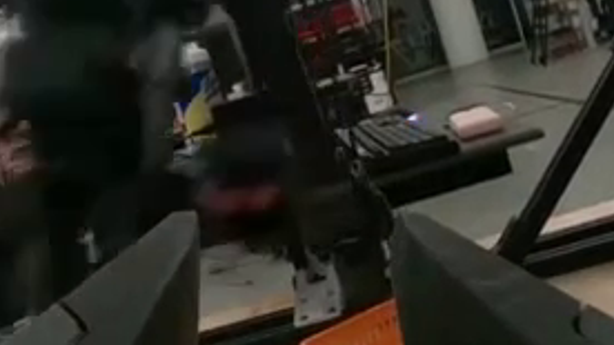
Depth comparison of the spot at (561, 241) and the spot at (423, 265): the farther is the spot at (561, 241).
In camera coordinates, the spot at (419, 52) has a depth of 4623 millimetres.
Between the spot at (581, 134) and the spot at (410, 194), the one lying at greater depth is the spot at (410, 194).
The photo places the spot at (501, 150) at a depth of 1090 millimetres.
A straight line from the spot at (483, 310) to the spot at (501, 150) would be 1046 millimetres long.
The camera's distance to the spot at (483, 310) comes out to 79 millimetres.
